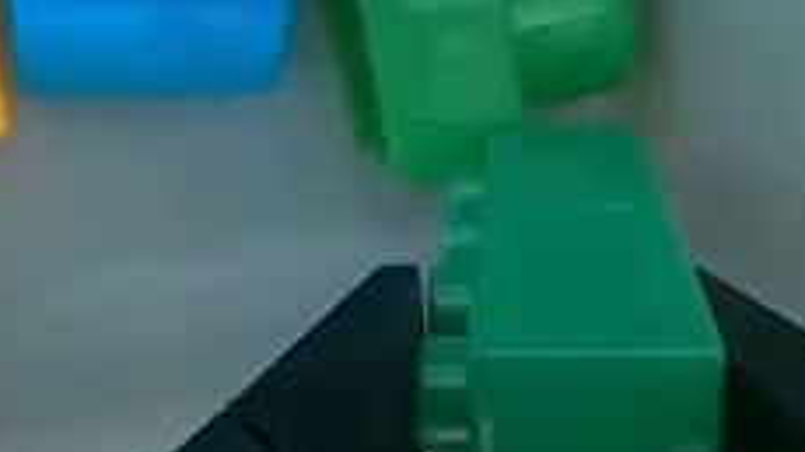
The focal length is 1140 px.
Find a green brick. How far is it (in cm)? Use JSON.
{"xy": [568, 411], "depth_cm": 8.2}
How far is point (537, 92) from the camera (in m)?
0.158
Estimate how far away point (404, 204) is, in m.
0.181
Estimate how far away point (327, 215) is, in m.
0.179
